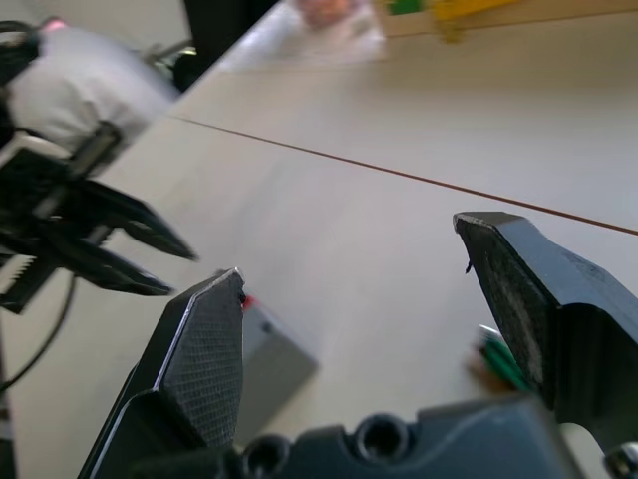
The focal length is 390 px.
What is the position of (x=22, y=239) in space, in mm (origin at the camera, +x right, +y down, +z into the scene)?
(-159, 2, 205)

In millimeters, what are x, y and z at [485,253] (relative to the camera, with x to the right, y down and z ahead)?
(37, 4, 86)

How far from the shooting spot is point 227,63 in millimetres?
704

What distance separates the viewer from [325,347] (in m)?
0.229

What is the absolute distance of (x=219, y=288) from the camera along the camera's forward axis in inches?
3.78

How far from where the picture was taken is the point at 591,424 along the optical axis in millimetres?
64

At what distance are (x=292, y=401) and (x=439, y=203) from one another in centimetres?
16.1

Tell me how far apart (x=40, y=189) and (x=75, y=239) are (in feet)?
0.113

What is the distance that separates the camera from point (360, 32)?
0.507 m

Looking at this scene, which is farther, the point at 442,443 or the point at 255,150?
the point at 255,150

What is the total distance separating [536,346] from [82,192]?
251 millimetres

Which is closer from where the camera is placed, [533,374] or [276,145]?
[533,374]

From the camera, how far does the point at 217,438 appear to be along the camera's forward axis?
7.2 centimetres

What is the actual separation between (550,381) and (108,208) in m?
0.251

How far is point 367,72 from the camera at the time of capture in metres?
0.428

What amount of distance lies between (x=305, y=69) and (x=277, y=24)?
25.1 centimetres

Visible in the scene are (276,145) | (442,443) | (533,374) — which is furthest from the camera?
(276,145)

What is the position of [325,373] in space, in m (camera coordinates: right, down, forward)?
(0.003, 0.078, 0.219)

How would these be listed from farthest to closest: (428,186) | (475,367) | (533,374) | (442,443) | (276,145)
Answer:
(276,145), (428,186), (475,367), (533,374), (442,443)

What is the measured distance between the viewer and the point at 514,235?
75mm

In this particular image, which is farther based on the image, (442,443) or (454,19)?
(454,19)

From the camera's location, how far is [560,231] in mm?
221

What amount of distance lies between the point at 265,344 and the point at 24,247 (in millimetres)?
144
